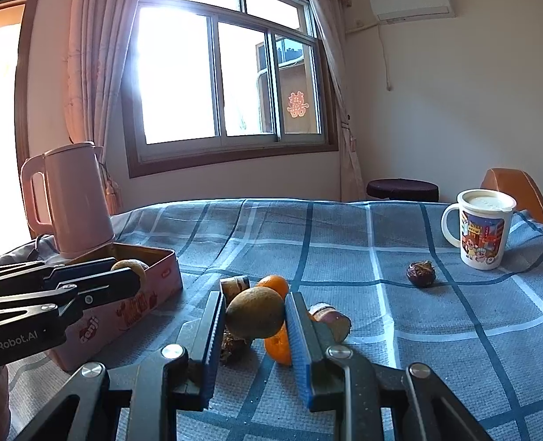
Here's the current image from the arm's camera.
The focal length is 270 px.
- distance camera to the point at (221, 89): 60.2 inches
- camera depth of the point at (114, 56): 35.0 inches
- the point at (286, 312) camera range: 4.5 inches
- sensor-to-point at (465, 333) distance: 7.7 inches
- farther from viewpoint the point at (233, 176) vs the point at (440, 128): the point at (440, 128)
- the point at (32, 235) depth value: 34.4 inches
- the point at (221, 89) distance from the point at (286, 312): 66.3 inches
